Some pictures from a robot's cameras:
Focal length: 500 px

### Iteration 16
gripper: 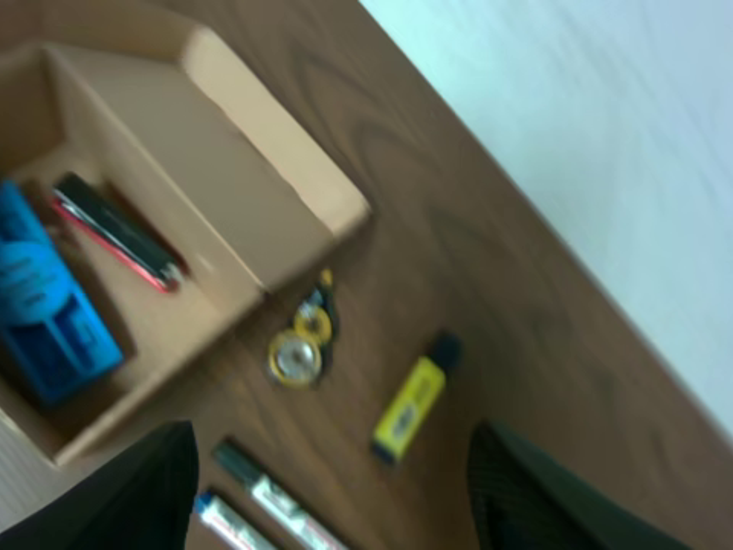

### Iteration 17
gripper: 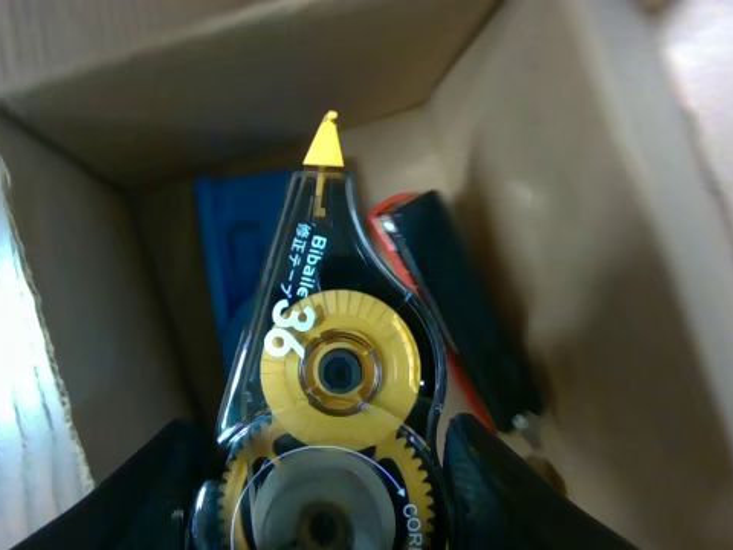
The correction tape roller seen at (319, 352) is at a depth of 84 mm.
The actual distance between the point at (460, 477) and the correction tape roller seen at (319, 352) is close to 32 mm.
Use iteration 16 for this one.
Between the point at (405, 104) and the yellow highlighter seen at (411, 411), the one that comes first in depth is the yellow highlighter seen at (411, 411).
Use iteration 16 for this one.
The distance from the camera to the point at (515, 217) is 514 mm.
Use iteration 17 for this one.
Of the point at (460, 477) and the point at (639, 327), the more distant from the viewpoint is the point at (639, 327).
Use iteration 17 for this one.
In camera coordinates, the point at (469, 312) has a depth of 185 mm.
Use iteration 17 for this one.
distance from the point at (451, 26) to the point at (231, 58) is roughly 66 mm
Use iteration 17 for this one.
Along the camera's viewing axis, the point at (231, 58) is 118 mm out.
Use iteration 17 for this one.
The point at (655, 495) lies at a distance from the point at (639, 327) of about 56 mm.
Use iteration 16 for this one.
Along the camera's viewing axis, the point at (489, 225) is 497 mm out.
